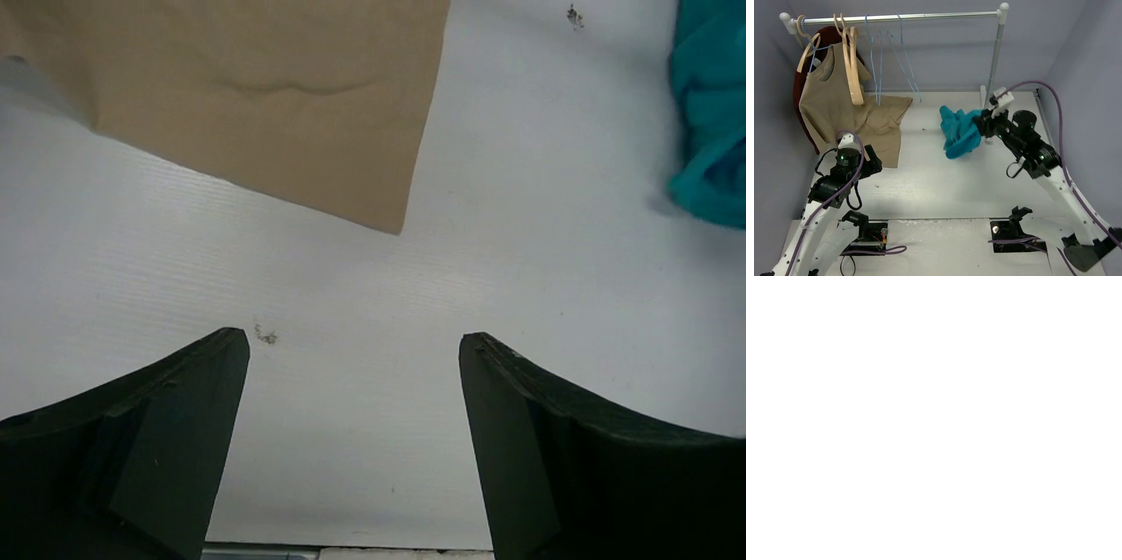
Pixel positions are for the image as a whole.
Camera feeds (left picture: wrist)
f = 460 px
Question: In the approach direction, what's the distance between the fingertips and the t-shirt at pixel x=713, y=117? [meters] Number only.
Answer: 0.251

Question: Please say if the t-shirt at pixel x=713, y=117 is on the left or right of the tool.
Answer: right

